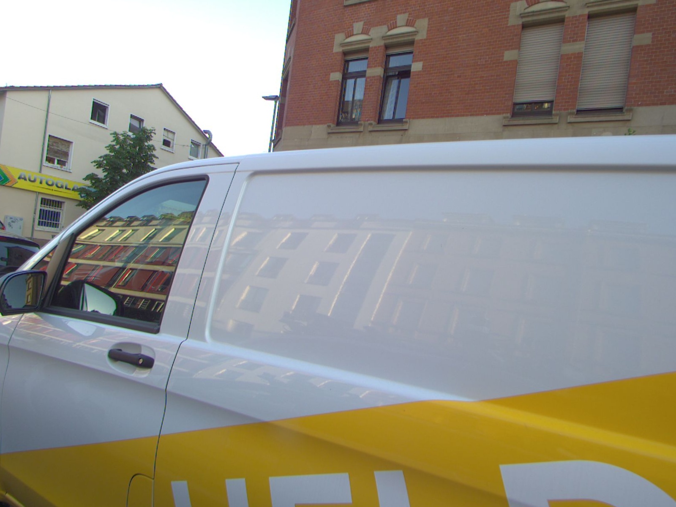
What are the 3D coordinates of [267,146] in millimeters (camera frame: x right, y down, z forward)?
(-229, -333, 1345)

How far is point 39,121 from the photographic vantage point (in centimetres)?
2295

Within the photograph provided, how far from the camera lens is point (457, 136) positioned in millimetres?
1090

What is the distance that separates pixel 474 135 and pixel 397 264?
14.6 inches

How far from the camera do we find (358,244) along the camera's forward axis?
1.19m

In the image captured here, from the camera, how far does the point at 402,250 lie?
1.16 meters

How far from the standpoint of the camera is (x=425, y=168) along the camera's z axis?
47.0 inches

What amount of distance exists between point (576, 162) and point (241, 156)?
0.99 metres

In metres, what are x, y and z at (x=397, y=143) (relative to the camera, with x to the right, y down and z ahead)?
(0.17, -0.30, 1.21)

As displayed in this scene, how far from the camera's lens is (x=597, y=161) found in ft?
3.66

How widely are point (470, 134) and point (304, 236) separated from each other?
55 centimetres

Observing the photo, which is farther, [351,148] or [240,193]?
[240,193]

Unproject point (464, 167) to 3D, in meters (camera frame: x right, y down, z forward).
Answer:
(0.34, -0.22, 1.13)

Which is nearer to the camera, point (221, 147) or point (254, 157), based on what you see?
point (221, 147)

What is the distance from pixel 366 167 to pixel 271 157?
353 millimetres

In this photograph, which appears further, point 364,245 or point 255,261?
point 255,261

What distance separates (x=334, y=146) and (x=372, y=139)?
6.2 inches

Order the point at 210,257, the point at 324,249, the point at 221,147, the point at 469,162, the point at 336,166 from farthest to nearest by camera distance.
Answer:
the point at 210,257 → the point at 336,166 → the point at 221,147 → the point at 324,249 → the point at 469,162

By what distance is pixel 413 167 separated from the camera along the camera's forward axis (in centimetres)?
120

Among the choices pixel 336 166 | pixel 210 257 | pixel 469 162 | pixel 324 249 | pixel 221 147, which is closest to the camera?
pixel 469 162

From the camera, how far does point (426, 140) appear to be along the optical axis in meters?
1.16

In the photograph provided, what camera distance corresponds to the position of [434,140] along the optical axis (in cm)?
115

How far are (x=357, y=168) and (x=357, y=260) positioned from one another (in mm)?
289
